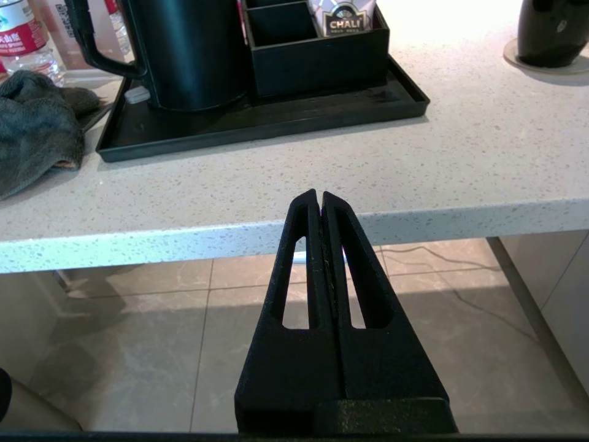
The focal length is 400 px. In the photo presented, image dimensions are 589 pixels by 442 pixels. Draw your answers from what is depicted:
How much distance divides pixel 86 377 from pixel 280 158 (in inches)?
43.53

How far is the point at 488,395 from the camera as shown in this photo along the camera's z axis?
1048mm

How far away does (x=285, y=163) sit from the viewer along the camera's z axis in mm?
397

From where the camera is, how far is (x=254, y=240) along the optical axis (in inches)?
13.50

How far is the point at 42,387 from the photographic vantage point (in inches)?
45.11

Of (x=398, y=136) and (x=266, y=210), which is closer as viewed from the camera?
(x=266, y=210)

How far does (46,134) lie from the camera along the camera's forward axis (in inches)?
16.98

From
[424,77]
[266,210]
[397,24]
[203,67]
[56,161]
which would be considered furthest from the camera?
[397,24]

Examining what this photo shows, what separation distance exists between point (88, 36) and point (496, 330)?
4.006 ft

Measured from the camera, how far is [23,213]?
1.209 feet

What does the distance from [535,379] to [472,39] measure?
3.044ft

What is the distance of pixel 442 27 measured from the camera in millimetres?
620

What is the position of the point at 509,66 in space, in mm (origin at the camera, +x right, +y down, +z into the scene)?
(272, -196, 512)

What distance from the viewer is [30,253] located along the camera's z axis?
0.348 m

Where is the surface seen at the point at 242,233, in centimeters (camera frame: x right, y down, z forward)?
(-4.5, 1.0, 33.7)

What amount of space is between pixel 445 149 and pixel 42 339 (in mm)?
1345

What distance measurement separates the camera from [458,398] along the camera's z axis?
1.046 metres

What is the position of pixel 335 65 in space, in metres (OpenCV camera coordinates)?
(0.048, -0.187, 0.482)

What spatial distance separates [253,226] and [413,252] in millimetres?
1145

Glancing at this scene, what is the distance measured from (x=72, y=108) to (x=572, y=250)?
1.090 meters

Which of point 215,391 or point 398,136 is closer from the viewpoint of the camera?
point 398,136

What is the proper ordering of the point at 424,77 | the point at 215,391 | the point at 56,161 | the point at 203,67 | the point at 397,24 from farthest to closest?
the point at 215,391 → the point at 397,24 → the point at 424,77 → the point at 203,67 → the point at 56,161
